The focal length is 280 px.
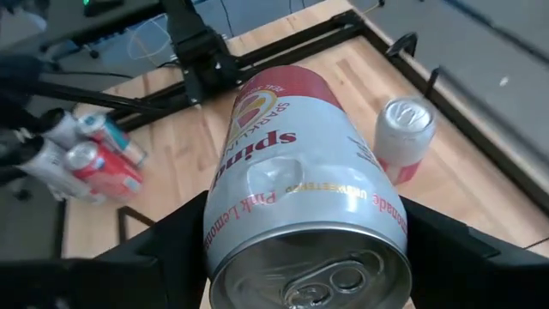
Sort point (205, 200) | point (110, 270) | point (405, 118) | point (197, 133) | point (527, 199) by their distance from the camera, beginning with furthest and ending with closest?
point (197, 133), point (527, 199), point (405, 118), point (205, 200), point (110, 270)

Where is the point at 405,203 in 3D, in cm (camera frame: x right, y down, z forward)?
(4.1, 1.6, 9.1)

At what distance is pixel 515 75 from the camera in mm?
1607

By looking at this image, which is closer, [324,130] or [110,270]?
[110,270]

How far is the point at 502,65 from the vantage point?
166.6 centimetres

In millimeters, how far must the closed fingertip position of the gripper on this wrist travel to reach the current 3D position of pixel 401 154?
257

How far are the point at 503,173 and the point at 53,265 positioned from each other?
540 millimetres

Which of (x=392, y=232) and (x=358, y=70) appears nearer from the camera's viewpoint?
(x=392, y=232)

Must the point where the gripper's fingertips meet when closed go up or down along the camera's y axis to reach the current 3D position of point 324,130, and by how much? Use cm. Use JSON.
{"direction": "up", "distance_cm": 2.6}

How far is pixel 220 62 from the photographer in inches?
23.96

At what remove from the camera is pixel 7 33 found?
211.0 cm

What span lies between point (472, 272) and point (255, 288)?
52 mm

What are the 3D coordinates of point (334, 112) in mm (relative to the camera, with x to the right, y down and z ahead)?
(20, -16, 102)

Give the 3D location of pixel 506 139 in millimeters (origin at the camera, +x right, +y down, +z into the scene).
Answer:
(371, -25, 452)

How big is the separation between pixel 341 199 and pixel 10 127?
667 millimetres

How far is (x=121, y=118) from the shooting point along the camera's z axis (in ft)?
2.092

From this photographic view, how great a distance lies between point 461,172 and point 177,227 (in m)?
0.484

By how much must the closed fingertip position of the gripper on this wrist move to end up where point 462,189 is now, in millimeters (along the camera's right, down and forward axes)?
(240, 29, 270)

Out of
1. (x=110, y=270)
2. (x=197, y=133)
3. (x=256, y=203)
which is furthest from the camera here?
(x=197, y=133)

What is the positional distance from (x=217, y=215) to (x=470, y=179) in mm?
475

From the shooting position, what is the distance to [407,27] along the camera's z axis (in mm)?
2014

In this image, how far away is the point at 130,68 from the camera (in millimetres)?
2234

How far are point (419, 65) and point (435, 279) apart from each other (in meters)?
0.583

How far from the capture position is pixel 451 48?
1.825 metres

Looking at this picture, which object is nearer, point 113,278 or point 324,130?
point 113,278

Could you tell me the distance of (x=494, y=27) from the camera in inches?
73.14

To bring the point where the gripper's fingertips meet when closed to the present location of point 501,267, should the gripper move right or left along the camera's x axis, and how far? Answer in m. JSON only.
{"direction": "right", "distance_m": 0.034}
